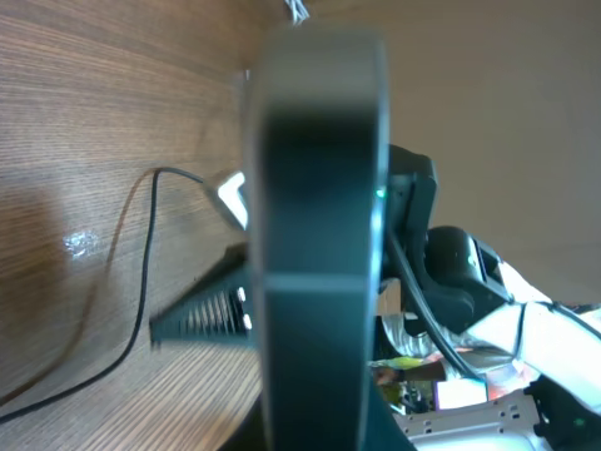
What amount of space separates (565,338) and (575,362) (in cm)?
2.6

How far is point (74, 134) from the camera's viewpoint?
11.77 inches

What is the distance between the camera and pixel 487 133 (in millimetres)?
868

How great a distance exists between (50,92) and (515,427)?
52.3 cm

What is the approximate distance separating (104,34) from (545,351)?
45.5 cm

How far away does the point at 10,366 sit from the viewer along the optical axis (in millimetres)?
240

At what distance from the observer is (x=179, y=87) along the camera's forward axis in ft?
1.42

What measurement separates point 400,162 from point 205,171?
24.6 cm

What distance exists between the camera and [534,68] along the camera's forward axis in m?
0.81

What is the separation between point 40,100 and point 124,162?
0.08m

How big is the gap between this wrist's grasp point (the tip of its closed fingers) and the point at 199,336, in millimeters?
213

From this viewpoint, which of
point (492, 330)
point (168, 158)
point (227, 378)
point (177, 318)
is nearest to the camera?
point (177, 318)

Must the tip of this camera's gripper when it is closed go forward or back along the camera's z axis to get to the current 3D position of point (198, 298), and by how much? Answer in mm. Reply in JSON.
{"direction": "forward", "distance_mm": 190}

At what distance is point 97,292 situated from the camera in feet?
1.00

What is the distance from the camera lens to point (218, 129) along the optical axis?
50.5 centimetres

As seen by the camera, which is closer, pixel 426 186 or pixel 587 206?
pixel 426 186

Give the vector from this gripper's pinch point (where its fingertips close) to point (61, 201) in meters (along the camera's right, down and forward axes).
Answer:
(-0.166, -0.051, 0.188)

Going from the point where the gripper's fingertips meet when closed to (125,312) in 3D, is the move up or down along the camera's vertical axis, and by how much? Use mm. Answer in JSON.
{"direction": "down", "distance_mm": 35}

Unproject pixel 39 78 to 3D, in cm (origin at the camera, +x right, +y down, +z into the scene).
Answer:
(-17.2, -9.7, 27.7)

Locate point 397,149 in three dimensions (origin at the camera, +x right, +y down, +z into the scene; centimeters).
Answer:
(7.7, -6.0, 31.9)

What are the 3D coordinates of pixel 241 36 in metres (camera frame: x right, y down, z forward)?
(-0.085, -0.273, 0.593)

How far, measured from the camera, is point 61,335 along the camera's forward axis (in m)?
0.27

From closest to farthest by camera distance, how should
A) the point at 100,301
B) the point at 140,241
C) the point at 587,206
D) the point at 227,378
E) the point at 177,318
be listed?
the point at 177,318, the point at 100,301, the point at 140,241, the point at 227,378, the point at 587,206

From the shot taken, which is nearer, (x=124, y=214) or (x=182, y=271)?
(x=124, y=214)

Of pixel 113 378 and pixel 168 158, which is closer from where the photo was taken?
pixel 113 378

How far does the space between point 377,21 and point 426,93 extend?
18.8cm

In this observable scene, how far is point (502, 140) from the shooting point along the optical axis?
862 millimetres
